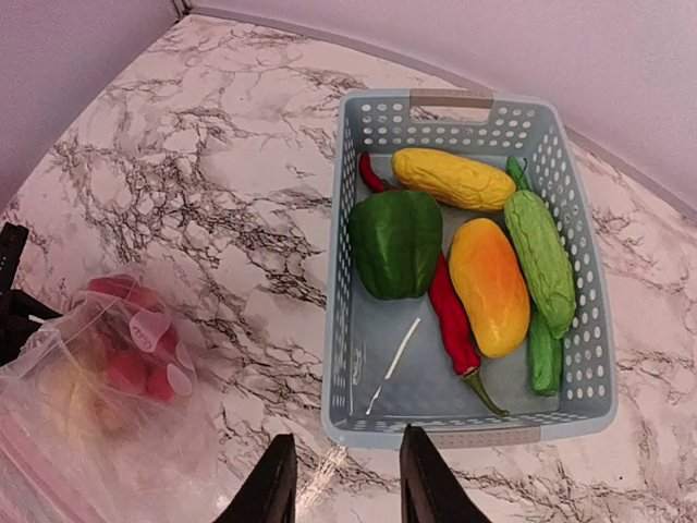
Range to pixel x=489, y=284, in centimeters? 27.5 centimeters.
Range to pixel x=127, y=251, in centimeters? 38.5 centimeters.
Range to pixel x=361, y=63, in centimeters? 45.9 centimeters.
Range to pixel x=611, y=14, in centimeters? 25.0 centimeters.
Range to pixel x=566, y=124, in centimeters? 40.4 centimeters.
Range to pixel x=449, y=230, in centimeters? 34.9 centimeters.
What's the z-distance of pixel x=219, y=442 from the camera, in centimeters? 29.8 centimeters.
